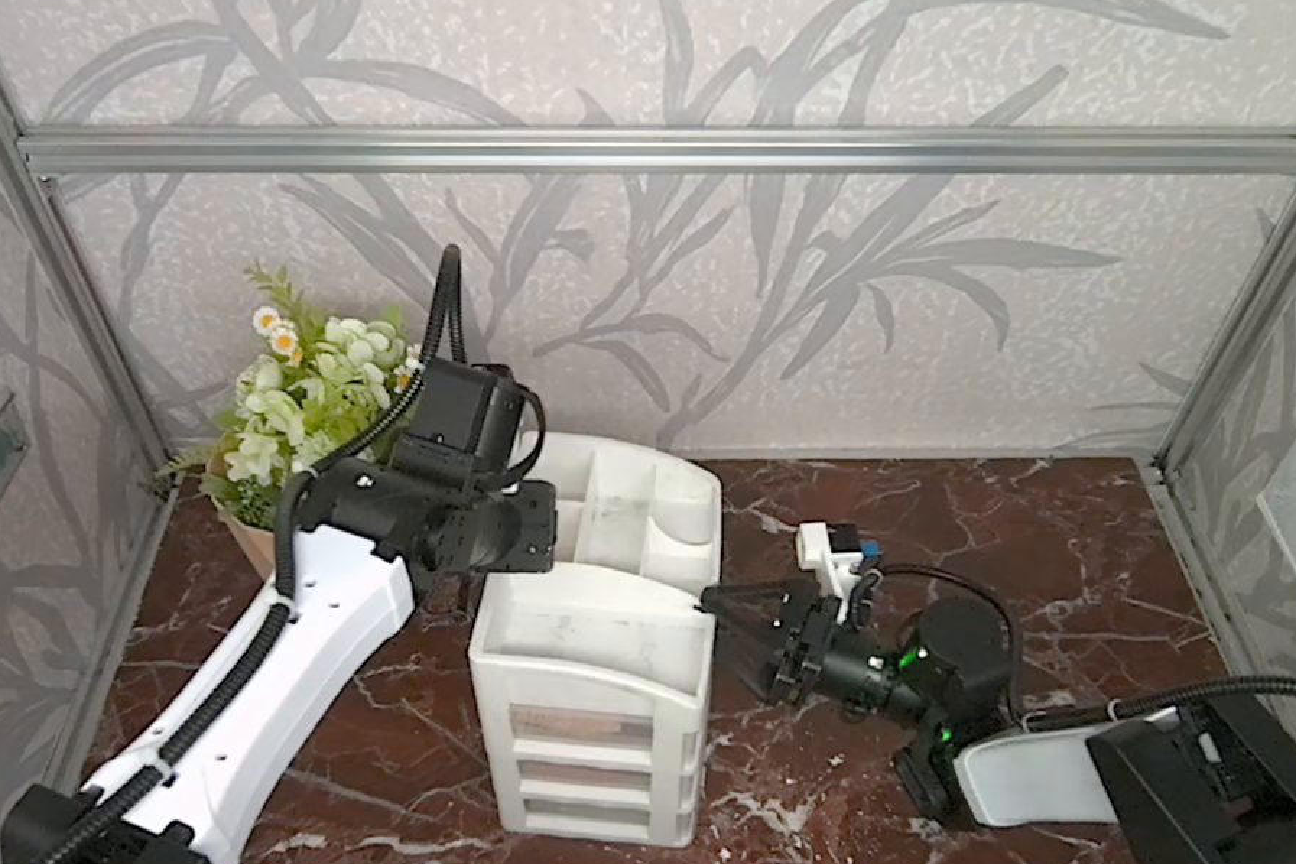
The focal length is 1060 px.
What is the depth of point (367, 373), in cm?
84.3
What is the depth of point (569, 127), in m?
0.966
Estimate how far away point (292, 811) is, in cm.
95.5
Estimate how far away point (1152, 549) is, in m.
1.157
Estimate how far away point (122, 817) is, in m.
0.454
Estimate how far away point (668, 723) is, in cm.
77.5
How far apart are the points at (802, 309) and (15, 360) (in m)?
0.776
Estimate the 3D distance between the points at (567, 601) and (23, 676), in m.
0.565
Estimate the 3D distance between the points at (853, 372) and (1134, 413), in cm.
33.5
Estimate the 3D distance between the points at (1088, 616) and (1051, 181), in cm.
43.5
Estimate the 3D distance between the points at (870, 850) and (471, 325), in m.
0.662
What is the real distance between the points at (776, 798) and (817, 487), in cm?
39.7
